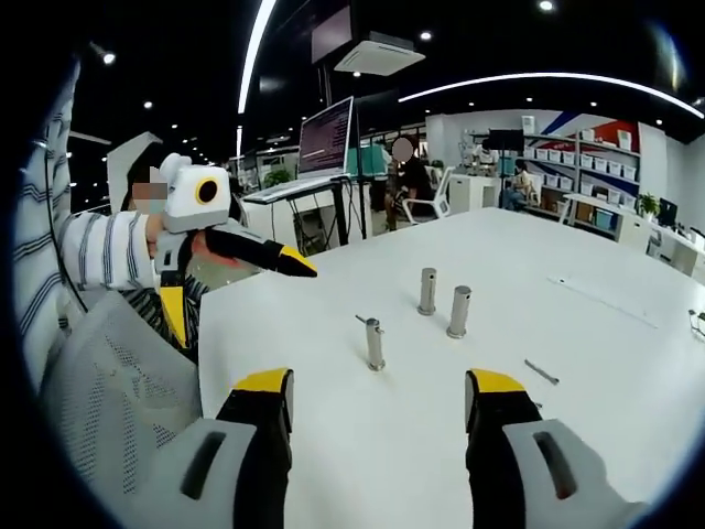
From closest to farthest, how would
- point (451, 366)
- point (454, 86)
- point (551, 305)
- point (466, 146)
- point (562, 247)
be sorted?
point (451, 366) → point (551, 305) → point (562, 247) → point (454, 86) → point (466, 146)

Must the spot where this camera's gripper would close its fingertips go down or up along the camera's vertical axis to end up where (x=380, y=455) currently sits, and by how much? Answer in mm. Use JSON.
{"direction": "down", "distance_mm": 89}

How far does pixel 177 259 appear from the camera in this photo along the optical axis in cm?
15.4

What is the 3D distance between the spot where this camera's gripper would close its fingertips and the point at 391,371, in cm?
11.6

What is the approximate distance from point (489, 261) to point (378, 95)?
1754 millimetres

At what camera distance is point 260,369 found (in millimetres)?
236

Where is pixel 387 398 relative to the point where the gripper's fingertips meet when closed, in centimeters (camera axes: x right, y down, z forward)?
(1.3, 6.2, 7.3)

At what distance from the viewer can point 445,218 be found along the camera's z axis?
793 mm

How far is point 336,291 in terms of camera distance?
0.391 metres

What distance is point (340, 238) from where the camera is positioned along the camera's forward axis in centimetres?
89.7

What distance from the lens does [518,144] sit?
8.849ft

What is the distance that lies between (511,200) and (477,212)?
3.253 meters

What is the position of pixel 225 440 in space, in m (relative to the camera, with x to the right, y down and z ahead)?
(-0.062, 0.074, 0.065)

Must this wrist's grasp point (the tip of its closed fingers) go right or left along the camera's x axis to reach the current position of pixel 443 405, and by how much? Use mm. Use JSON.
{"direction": "right", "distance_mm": 65}

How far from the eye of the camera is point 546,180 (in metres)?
3.595

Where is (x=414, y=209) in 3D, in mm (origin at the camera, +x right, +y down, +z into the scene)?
(438, -565, 2160)

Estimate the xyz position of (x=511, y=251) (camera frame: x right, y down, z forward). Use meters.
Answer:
(0.343, -0.041, 0.486)

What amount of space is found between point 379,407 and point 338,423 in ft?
0.135

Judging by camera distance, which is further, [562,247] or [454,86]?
[454,86]

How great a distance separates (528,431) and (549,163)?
548.5 cm

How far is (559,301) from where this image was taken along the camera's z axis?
0.954ft

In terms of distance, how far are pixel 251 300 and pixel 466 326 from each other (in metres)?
0.355

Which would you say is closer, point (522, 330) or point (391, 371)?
point (391, 371)

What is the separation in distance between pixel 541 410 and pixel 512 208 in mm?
4119

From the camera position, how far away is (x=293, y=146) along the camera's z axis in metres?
4.884

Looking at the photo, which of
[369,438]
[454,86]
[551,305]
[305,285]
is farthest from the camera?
[454,86]

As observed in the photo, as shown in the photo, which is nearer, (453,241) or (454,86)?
(453,241)
